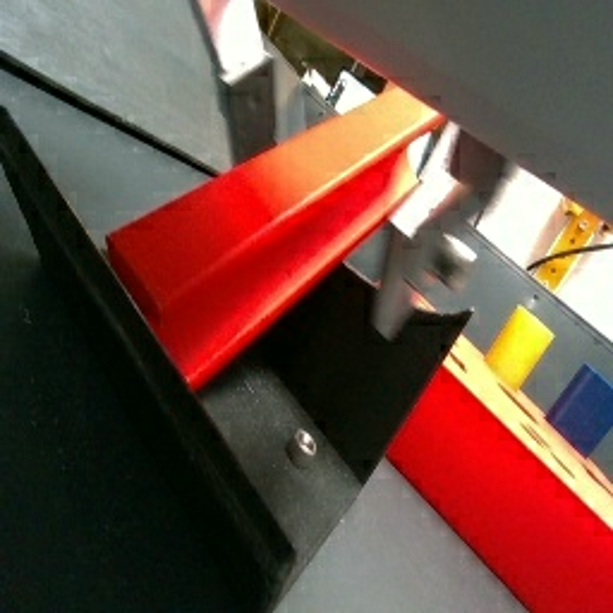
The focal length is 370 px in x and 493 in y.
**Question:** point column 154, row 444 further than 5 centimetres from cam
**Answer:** yes

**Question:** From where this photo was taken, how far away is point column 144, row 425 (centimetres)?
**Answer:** 8.9 centimetres

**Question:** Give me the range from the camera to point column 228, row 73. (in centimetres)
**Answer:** 13.9 centimetres

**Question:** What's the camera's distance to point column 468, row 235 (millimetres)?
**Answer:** 545 millimetres

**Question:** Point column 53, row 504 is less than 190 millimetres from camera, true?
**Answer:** yes

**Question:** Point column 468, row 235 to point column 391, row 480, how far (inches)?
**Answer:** 17.1 inches

